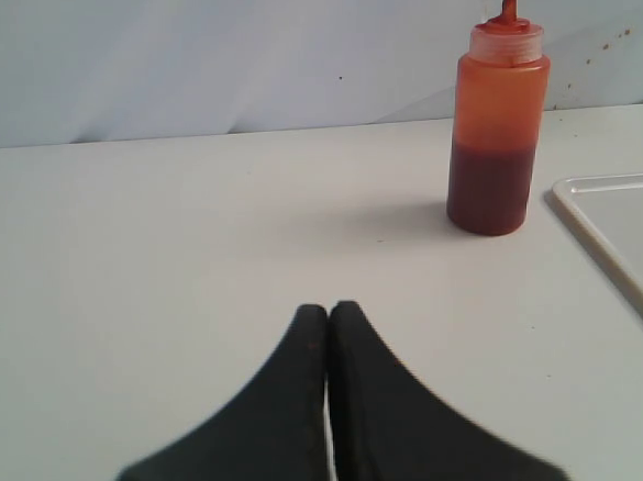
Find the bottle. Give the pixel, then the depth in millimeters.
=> (498, 134), 419 mm
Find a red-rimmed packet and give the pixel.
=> No red-rimmed packet in view, so I can't say.
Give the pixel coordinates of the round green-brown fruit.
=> I can't tell, because I don't see any round green-brown fruit.
